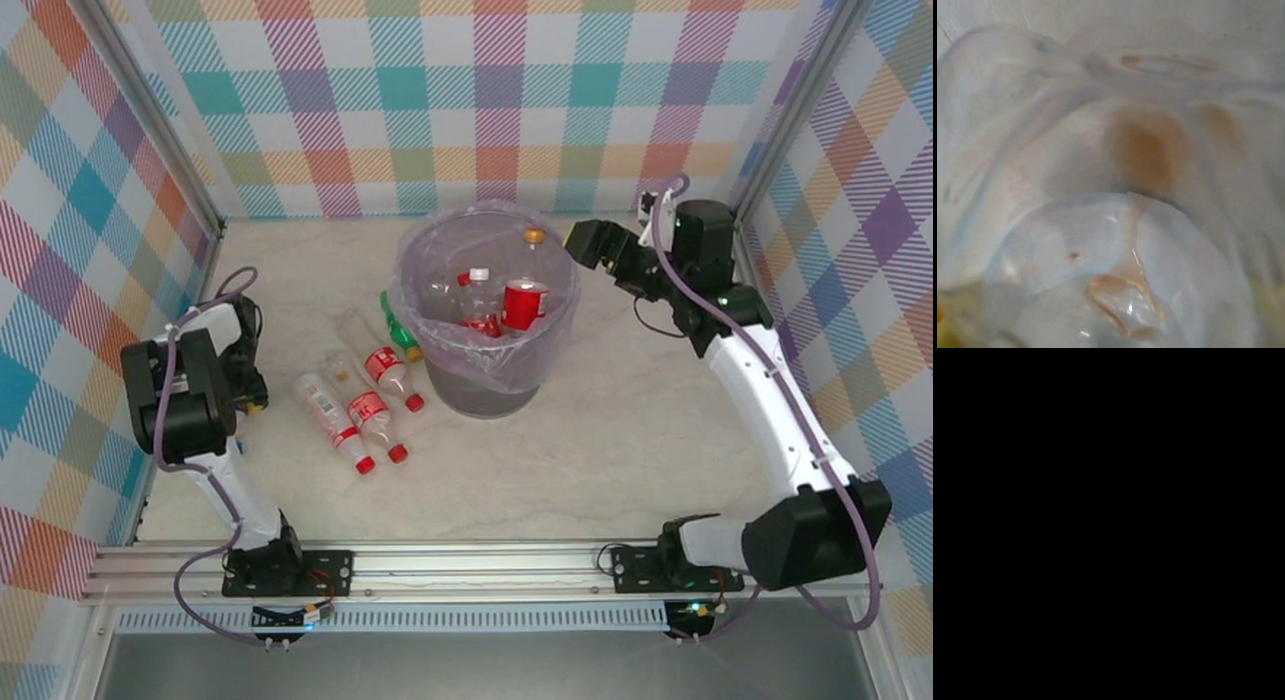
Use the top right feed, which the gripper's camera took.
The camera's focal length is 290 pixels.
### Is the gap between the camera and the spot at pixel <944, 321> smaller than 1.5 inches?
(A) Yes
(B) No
B

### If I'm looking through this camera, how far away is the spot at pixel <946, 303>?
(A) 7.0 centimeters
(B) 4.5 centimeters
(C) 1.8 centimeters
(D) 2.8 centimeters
A

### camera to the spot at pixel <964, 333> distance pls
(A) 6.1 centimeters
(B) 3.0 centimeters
A

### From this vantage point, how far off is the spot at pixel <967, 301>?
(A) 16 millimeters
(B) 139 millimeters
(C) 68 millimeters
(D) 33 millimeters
C

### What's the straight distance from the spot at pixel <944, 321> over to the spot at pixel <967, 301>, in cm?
0.8 centimeters.

